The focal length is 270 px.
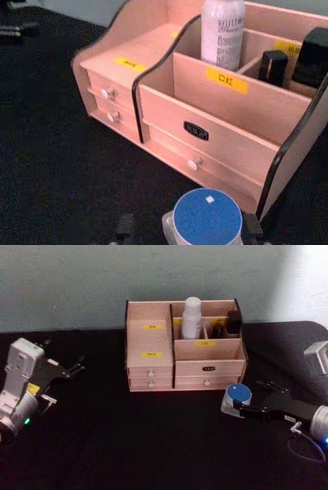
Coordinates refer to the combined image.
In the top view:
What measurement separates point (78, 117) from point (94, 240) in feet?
0.671

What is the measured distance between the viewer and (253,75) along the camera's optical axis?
0.304 meters

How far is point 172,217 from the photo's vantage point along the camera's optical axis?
20.8 cm

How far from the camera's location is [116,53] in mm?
372

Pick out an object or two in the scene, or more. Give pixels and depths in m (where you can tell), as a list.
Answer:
- jar (207, 227): 0.199 m
- bottle (225, 19): 0.267 m
- box (229, 118)

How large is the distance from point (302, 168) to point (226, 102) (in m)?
0.118

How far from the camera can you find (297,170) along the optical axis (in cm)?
30.3

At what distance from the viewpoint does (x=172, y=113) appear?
279 millimetres

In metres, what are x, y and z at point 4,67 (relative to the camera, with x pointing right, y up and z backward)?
(-0.315, 0.109, -0.553)

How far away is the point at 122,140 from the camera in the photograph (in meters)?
0.364

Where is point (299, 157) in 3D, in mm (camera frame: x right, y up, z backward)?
(142, -37, -277)

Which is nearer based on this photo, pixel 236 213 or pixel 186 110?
pixel 236 213

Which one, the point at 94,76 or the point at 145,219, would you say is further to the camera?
the point at 94,76

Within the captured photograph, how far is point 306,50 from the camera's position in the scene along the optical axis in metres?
0.229

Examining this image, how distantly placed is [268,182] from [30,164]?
0.282 meters

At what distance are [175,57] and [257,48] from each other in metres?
0.093

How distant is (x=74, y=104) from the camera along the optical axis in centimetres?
43.9

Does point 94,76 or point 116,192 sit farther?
point 94,76
